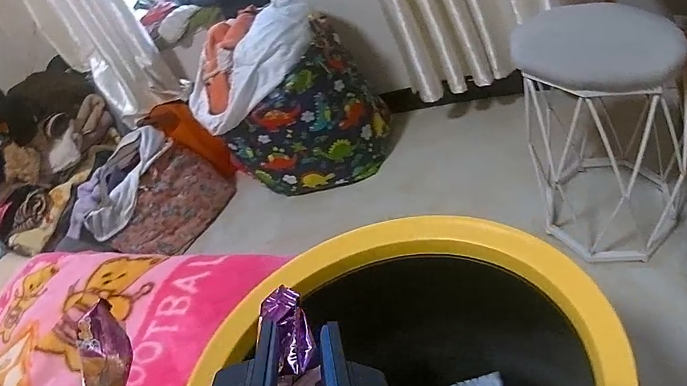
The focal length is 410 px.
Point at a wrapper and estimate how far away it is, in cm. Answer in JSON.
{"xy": [105, 348], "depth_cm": 17.0}
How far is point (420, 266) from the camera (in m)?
0.281
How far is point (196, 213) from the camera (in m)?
1.531
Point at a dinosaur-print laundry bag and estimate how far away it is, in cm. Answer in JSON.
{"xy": [318, 133], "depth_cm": 116.8}
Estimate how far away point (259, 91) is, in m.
1.074
